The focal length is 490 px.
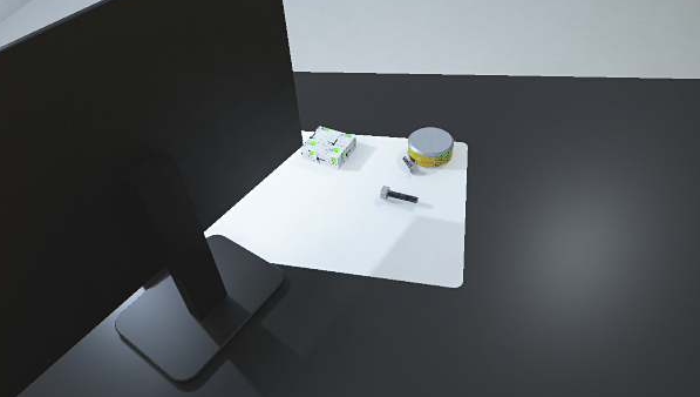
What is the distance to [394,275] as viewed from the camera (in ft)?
2.483

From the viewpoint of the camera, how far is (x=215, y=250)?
0.793 meters

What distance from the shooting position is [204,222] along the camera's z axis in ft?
2.181

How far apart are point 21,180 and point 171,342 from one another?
1.097 ft

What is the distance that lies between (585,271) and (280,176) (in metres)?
0.533

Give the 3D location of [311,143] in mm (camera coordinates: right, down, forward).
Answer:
(-76, -106, 949)

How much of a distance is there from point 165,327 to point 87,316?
0.509 feet

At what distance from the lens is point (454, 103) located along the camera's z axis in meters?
1.070

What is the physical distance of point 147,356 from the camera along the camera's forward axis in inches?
26.17

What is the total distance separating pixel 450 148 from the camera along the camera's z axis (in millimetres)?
913

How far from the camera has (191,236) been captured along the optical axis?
61.4cm

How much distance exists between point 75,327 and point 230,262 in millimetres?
265

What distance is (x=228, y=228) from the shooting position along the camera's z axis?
0.841 meters

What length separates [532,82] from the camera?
1110 millimetres

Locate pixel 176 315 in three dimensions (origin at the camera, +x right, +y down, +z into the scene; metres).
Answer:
(-0.256, 0.172, 0.709)

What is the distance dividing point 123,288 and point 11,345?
13.0 cm

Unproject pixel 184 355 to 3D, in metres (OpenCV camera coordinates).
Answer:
(-0.228, 0.215, 0.664)
